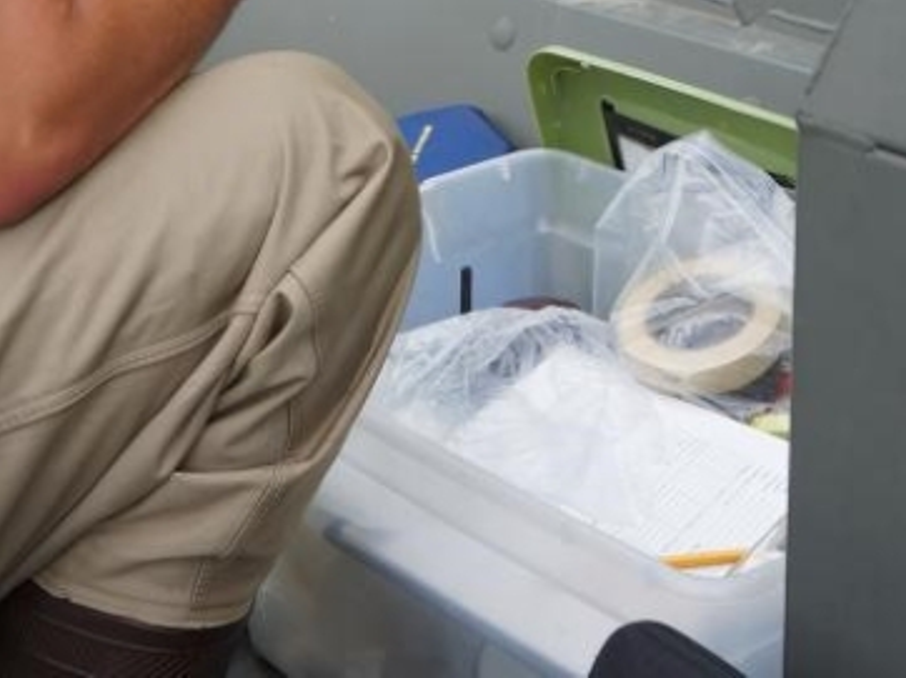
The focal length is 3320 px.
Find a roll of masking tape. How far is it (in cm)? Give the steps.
Pixel: (697, 316)
Opposite edges: (611, 328), (787, 321)
Size in pixels = √((787 - 611)² + (328 - 321)²) = 176 px
Actual size ≈ 10.6 cm
Distance from the camera = focal length · actual size / size in pixels = 3320 · 10.6 / 176 = 200.0 cm
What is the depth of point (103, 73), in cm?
165.6
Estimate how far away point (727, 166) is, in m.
2.063
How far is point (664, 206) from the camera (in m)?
2.067
